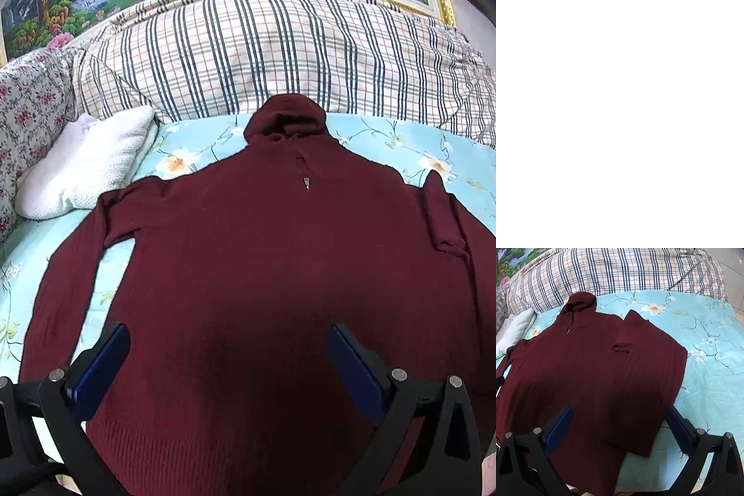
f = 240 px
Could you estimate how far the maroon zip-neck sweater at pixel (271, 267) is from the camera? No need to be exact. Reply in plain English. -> The camera is 255 millimetres from the maroon zip-neck sweater at pixel (271, 267).
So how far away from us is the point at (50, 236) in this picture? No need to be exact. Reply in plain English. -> The depth is 342 millimetres.
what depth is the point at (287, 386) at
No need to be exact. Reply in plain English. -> It's roughly 169 millimetres from the lens.
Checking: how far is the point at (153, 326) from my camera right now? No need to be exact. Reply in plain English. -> I'd say 214 millimetres.
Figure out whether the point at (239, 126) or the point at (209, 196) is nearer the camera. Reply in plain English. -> The point at (209, 196) is the nearer one.
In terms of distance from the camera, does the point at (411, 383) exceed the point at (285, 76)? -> no
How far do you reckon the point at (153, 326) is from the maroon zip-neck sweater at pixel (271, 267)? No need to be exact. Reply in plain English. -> My estimate is 139 millimetres.
